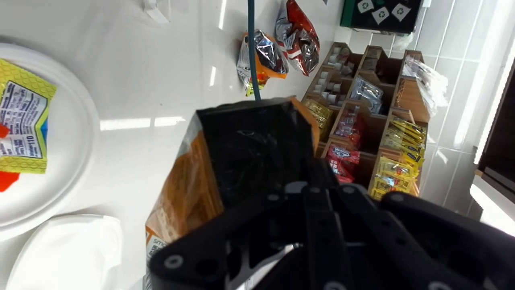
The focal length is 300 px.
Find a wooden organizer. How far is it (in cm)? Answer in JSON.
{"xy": [362, 104], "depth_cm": 92.0}
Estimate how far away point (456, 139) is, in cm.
135.4
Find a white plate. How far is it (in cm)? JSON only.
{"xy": [86, 161], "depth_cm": 28.4}
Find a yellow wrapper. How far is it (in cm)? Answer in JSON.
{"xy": [23, 120], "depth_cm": 22.6}
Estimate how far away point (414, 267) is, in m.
0.07
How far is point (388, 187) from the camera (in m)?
0.72
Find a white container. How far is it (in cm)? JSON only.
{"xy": [68, 254], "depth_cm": 29.4}
